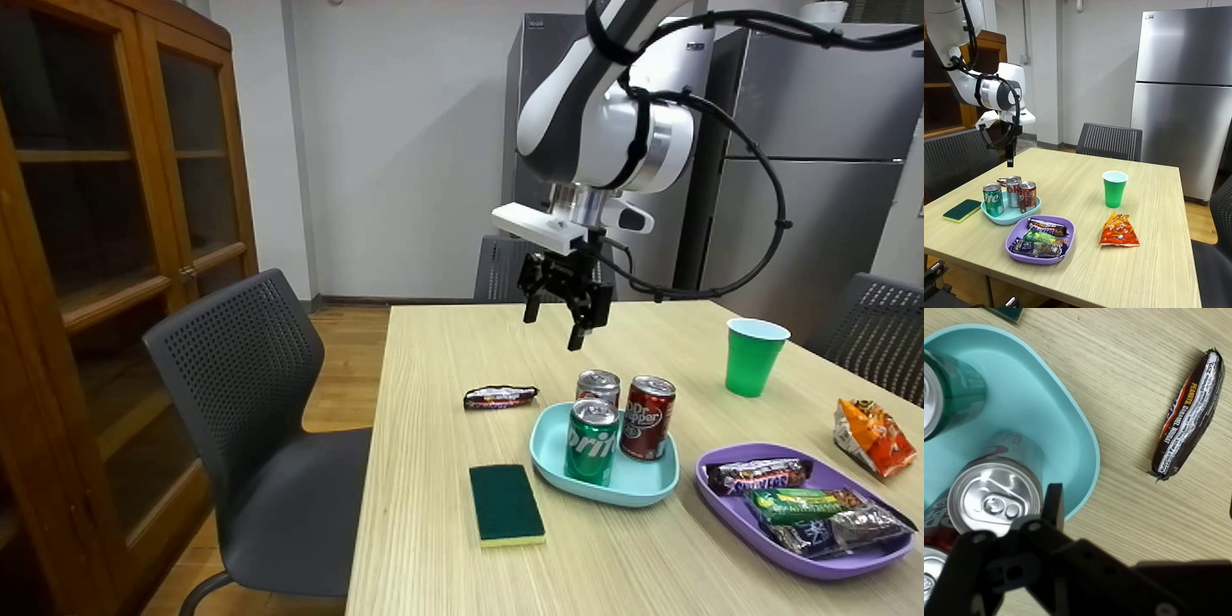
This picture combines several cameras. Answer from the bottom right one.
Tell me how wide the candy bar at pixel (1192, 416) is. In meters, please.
0.037
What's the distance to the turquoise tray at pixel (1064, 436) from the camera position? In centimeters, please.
29.0
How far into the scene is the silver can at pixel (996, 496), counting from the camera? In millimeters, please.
185
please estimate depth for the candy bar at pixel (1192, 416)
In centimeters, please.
27.3
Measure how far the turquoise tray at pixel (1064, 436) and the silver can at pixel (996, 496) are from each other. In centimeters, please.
11.8
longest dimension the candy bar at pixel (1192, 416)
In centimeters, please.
11.4
